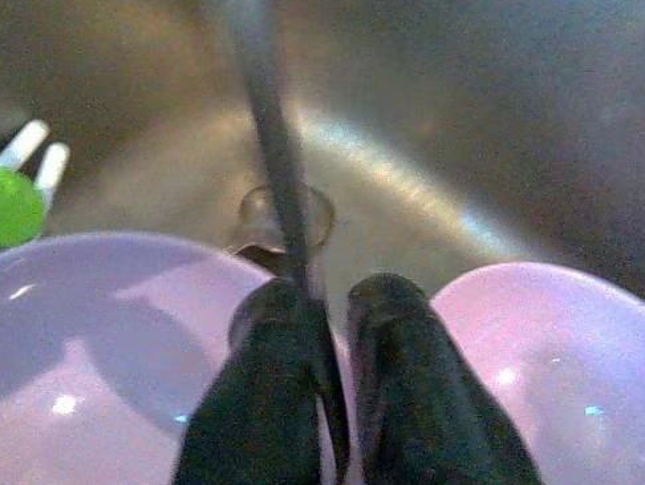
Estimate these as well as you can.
Input: How far is the point at <385, 407> located from the point at <555, 416> (mm)? Roughly is fine. Tell me briefly.
Output: About 171 mm.
Input: distance from camera to the point at <100, 416> (mm)? Roughly is fine. Tell me briefly.
Output: 154 mm or so.
Input: Report the depth value at the point at <439, 51>. Report lengths in mm. Roughly is fine. Tell me briefly.
Output: Depth: 237 mm.
